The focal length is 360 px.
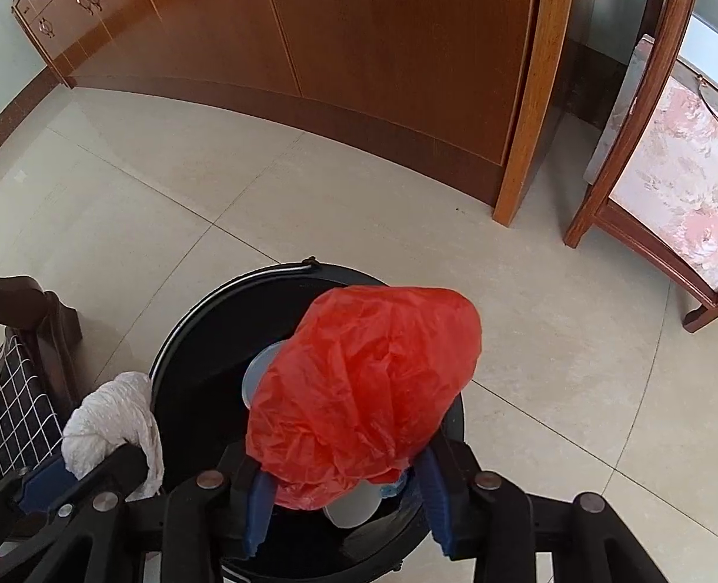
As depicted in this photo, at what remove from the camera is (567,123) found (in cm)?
65.3

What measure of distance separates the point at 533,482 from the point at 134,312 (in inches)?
27.60

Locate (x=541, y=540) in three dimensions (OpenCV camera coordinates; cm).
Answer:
(4.2, 5.5, 5.9)

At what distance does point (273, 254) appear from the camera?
1.901 ft

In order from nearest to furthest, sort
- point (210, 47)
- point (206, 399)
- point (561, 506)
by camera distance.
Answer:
point (561, 506) → point (206, 399) → point (210, 47)

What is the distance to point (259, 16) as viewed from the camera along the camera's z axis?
17.80 inches

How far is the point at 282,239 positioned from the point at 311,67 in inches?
11.90

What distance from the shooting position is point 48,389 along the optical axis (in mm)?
414

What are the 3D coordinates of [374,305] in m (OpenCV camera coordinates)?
(0.004, 0.003, 0.086)

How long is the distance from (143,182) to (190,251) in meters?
0.309

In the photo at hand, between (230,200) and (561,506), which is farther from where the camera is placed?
(230,200)

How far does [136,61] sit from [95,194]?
0.440m

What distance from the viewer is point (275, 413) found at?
0.274 feet

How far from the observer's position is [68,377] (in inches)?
16.88

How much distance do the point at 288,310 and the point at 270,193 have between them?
396 millimetres

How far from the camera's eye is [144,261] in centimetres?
61.9

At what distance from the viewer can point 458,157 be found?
517mm

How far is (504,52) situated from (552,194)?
0.328 m

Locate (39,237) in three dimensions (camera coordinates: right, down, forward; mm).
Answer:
(-933, -182, 744)

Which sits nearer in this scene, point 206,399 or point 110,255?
point 206,399

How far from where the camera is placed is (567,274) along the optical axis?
1.647 ft

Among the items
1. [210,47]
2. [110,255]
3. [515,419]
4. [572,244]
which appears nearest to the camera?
[515,419]

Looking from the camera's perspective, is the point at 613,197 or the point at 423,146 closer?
the point at 613,197
